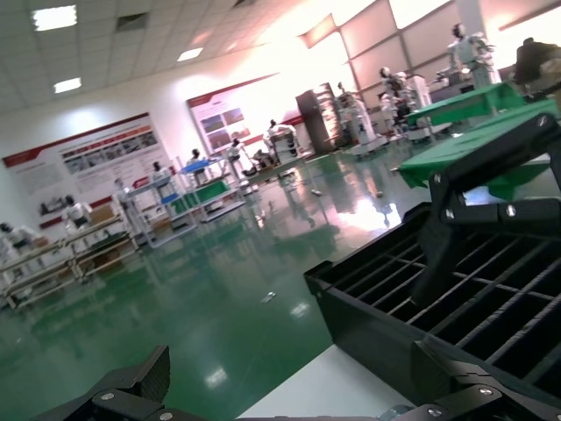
estimated depth of point column 517, row 28: 5.91m
the ribbed container @ column 456, row 288 distance from viewpoint: 0.50m
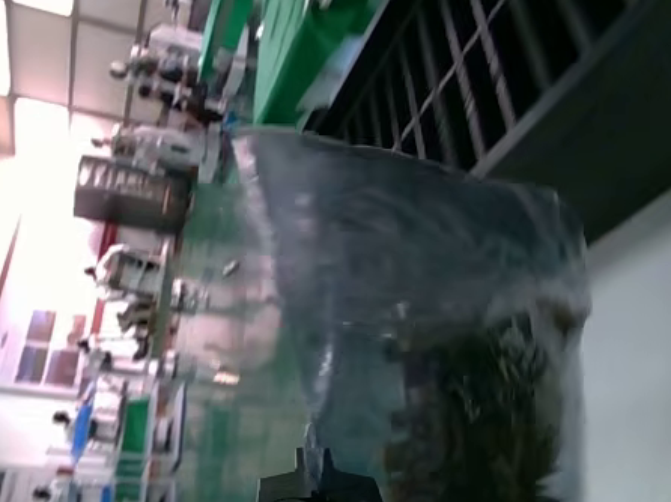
estimated depth of point column 115, row 18: 7.69m
point column 51, row 196 distance from viewpoint: 8.96m
